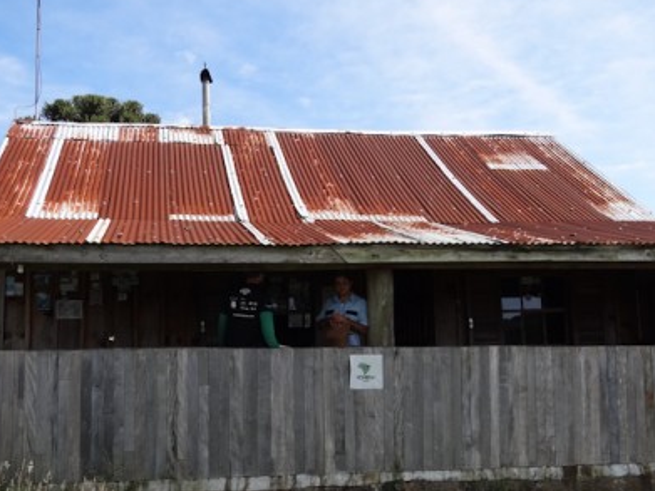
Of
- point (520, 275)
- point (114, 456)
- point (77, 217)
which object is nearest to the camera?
point (114, 456)

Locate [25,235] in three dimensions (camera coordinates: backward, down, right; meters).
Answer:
(-7.20, -0.10, -2.95)

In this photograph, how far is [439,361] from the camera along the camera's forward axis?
773 cm

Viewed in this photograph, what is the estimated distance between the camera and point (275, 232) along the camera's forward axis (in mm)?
8073

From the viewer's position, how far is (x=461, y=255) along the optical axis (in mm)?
7780

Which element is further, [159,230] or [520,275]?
[520,275]

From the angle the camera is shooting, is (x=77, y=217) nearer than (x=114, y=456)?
No

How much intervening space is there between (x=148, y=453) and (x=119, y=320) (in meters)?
3.00

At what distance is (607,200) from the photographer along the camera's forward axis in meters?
10.9

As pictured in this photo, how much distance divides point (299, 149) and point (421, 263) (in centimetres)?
465

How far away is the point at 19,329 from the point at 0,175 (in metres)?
2.06

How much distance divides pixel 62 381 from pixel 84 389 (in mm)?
214

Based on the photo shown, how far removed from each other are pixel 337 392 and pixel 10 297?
4660mm

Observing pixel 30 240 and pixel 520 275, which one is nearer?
pixel 30 240

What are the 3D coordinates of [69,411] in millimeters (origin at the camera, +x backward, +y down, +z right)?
(-6864, 1534, -2386)

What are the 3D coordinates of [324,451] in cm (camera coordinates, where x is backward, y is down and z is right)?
(-738, 200, -4)

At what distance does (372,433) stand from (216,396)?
62.4 inches

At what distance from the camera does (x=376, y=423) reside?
7523mm

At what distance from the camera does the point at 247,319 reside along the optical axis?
7768mm

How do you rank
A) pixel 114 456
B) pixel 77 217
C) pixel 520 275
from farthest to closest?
pixel 520 275 > pixel 77 217 > pixel 114 456

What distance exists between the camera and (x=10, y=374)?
6.81 metres

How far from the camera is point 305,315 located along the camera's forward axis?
9.98 meters

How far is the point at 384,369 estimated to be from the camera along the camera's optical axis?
24.9ft
